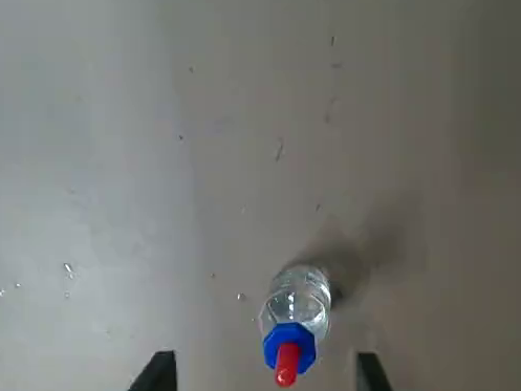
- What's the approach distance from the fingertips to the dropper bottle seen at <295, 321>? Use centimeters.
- Approximately 12.5 centimeters.
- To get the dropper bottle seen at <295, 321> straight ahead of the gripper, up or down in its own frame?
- Down.
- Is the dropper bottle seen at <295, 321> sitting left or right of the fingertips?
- Right.
